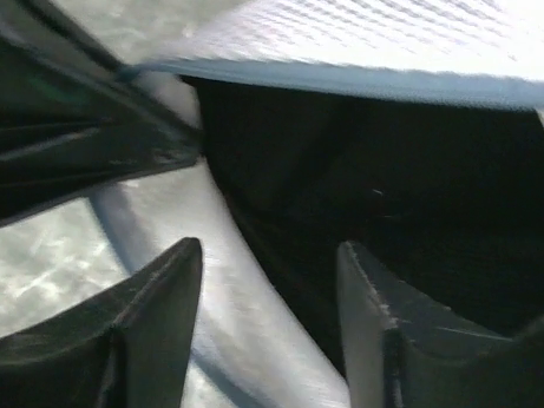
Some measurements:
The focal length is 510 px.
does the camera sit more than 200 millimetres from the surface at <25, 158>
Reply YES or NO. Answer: NO
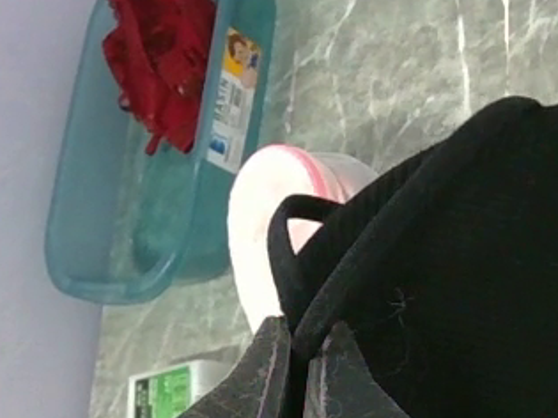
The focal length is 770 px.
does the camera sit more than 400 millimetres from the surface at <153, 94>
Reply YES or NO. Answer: YES
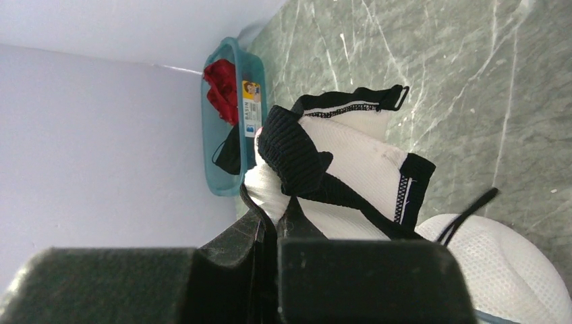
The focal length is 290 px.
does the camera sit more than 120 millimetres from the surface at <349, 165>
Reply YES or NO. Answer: YES
